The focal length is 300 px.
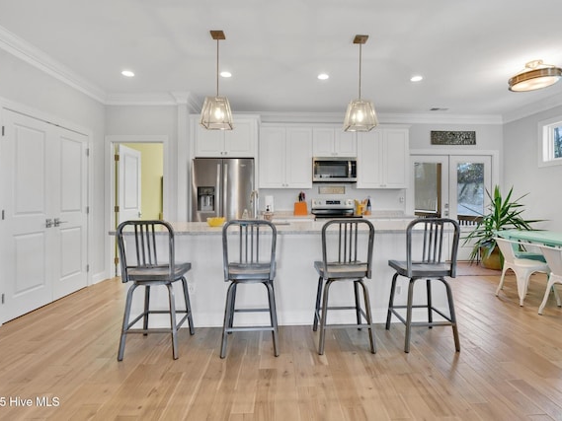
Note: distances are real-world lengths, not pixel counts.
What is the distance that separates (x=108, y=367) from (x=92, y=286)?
2.44 metres

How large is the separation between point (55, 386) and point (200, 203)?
9.12ft

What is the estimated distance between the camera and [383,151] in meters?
5.07

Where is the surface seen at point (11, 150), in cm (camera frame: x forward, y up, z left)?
(298, 59, 262)

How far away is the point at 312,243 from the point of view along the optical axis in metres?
2.76

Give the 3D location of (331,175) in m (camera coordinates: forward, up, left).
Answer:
(5.05, 0.58, -0.85)

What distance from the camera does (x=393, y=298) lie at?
272cm

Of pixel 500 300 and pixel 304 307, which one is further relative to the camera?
pixel 500 300

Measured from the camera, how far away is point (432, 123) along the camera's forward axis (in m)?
5.42

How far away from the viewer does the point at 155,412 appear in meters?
1.67

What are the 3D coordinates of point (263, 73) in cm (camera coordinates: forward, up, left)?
(366, 166, 21)

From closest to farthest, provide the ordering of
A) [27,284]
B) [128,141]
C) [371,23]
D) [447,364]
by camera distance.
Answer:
[447,364] < [371,23] < [27,284] < [128,141]

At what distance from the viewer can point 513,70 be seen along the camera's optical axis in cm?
357

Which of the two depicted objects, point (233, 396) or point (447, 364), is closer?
point (233, 396)

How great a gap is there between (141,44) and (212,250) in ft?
7.16

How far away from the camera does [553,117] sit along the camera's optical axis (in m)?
4.51

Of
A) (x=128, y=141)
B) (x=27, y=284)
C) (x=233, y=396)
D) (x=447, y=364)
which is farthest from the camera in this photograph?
(x=128, y=141)

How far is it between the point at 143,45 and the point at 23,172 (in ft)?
5.84

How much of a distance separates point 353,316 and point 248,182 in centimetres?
244

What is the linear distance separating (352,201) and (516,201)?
8.31ft

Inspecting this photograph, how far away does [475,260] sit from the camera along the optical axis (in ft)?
18.0

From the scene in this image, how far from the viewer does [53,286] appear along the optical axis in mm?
3559

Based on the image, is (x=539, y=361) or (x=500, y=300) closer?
(x=539, y=361)
